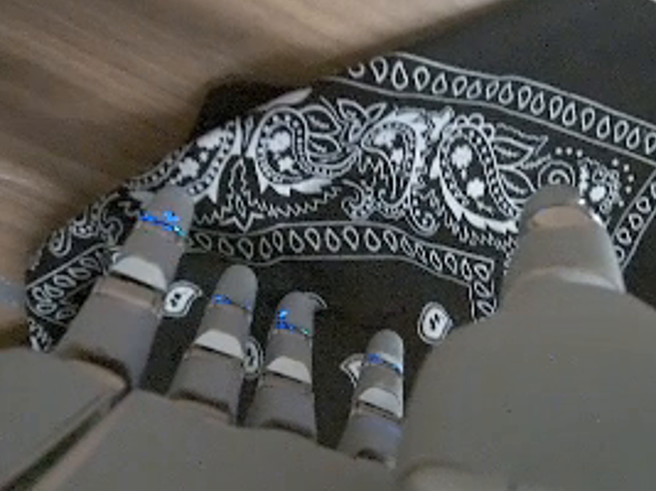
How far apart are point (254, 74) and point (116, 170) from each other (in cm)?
8.3

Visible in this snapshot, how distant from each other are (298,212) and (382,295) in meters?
0.056

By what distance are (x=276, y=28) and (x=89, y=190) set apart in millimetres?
120

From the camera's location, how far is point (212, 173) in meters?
0.241

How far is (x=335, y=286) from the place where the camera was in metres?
0.262

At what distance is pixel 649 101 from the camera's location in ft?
0.860

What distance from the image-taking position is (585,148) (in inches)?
10.27

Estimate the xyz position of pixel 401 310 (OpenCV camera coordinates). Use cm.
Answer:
(3.7, 3.1, 26.6)

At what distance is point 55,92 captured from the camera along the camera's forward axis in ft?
0.847

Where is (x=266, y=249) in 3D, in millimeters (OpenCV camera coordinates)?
(-28, 3, 253)

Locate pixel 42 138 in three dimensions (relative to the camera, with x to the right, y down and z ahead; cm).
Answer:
(-13.3, -4.5, 26.9)

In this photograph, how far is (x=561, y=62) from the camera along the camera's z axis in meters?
0.250

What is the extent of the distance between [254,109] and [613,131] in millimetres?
170

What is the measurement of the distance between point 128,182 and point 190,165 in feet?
0.127

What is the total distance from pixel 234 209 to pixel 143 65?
0.235ft

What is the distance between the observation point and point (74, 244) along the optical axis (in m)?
0.268

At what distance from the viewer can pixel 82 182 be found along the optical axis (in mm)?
281

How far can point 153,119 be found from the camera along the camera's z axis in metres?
0.266
